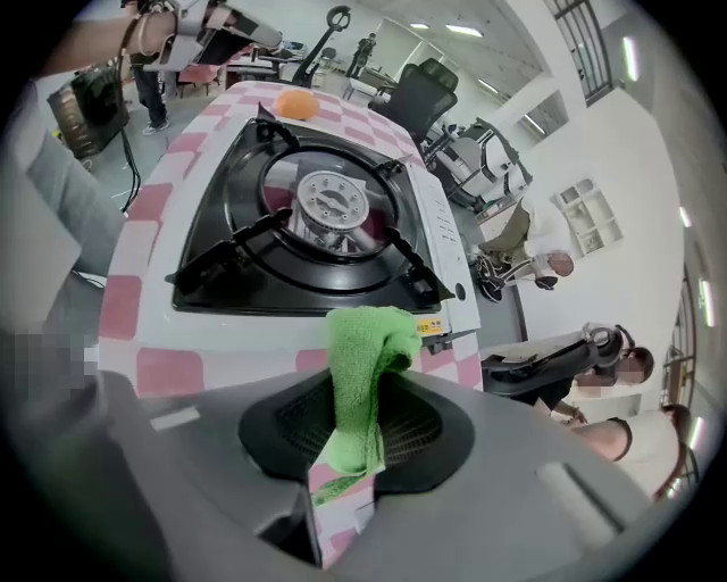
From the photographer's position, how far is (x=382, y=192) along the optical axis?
174 mm

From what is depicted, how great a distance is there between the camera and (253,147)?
11.7 cm

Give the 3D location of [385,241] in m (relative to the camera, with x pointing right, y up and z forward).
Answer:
(0.020, 0.038, 0.148)

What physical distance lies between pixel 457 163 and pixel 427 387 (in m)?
2.598

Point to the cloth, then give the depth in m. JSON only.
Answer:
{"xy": [364, 365], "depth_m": 0.076}

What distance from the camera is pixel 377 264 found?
0.455 feet

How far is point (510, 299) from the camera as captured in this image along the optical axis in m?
2.158

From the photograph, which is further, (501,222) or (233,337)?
(501,222)

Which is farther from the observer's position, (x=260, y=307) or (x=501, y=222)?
(x=501, y=222)

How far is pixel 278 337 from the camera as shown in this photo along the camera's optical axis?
0.096 m

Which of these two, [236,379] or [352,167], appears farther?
[352,167]

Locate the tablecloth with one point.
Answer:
(172, 370)

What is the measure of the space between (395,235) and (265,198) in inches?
4.22

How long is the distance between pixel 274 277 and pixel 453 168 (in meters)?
2.179

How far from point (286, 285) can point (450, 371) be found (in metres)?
0.291

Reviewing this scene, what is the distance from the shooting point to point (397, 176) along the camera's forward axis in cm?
19.6

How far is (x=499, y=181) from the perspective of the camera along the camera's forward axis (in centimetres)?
181.1

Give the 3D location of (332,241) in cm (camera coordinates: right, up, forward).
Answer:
(-2.4, 3.4, 13.3)

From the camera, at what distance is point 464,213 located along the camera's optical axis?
2157 millimetres
